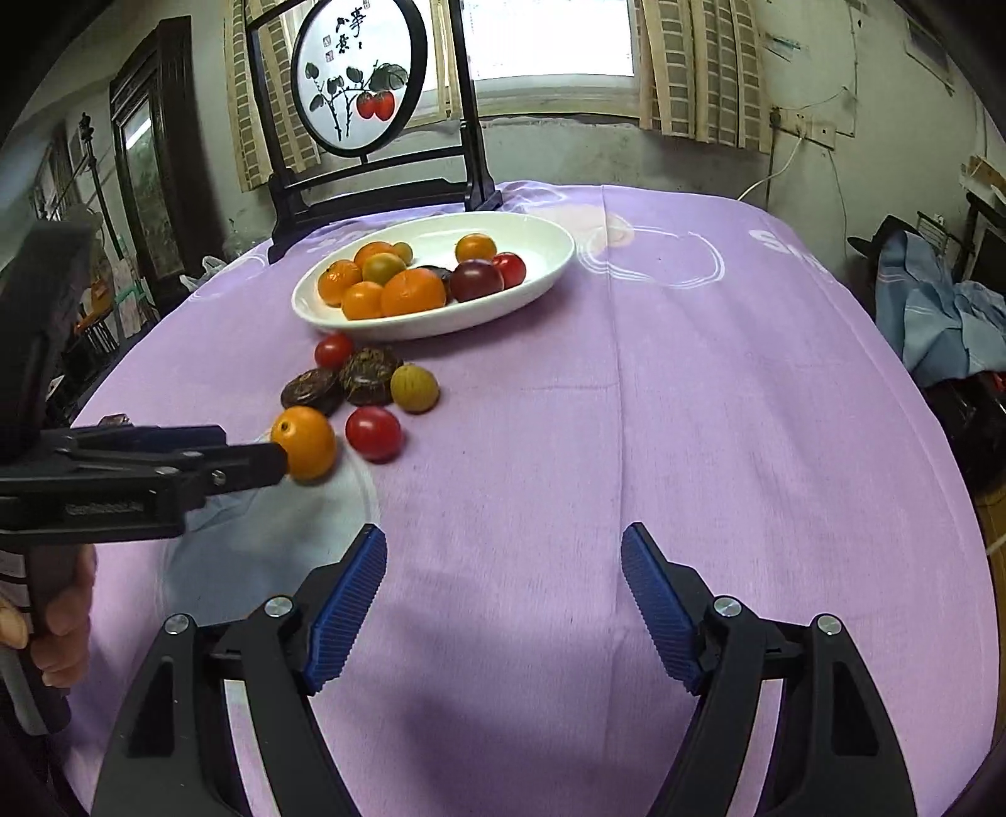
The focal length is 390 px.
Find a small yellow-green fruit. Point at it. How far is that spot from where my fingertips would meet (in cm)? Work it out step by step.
Where the fingertips would meet: pixel (508, 535), depth ≈ 12.9 cm
Small yellow-green fruit: pixel (414, 387), depth ≈ 21.1 cm
Ahead = object depth - fingertip depth = 21.1 - 12.9 = 8.2 cm
Right of the fingertips ≈ -5.2 cm
Down from the fingertips ≈ -5.9 cm
Straight-line distance = √(ahead² + right² + down²) = √(8.2² + (-5.2)² + (-5.9)²) = 11.4 cm
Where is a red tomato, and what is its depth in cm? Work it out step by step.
Pixel: (375, 435)
Edges: (353, 411), (396, 454)
Span in pixels = √((396 - 353)² + (454 - 411)²) = 61 px
True span ≈ 3.1 cm
Distance = focal length × true span / span in pixels = 390 × 3.1 / 61 = 19.8 cm
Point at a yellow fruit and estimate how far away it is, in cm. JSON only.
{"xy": [382, 268], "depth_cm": 29.7}
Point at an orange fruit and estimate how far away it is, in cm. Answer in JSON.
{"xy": [302, 429], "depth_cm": 17.7}
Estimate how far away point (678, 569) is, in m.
0.086
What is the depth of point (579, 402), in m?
0.213
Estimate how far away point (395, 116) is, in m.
0.357
